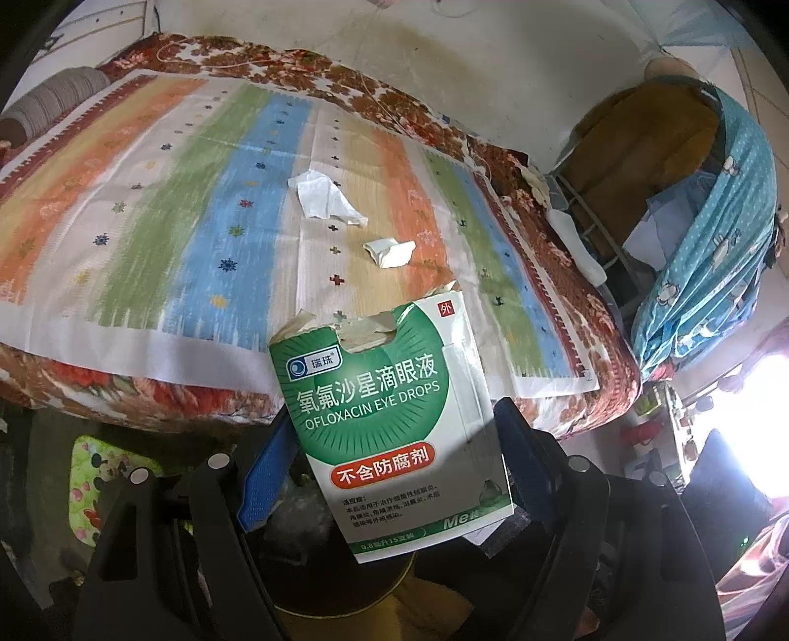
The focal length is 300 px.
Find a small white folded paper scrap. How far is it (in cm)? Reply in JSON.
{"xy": [389, 252], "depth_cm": 43.2}
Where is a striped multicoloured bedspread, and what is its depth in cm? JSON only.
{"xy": [197, 222], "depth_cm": 31.4}
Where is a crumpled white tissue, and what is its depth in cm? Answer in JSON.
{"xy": [323, 197], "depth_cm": 45.1}
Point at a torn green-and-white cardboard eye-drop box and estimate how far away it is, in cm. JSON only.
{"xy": [389, 424], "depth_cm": 9.7}
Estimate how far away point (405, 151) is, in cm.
79.1
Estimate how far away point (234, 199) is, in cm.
36.8
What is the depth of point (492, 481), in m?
0.10
